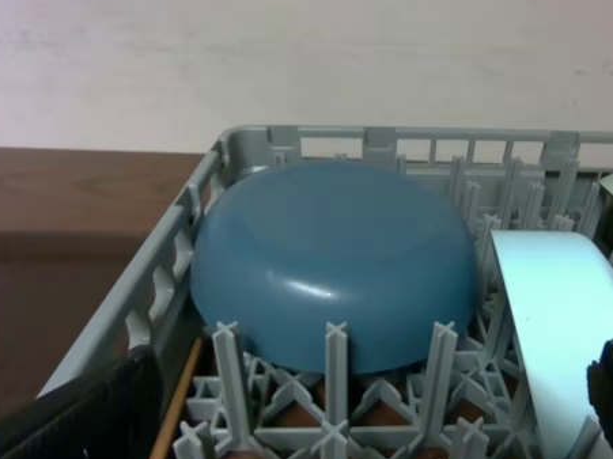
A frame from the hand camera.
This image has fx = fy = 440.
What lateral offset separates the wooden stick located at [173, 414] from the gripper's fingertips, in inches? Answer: Maybe 4.3in to the left.
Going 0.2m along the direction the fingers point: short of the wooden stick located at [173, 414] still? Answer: no
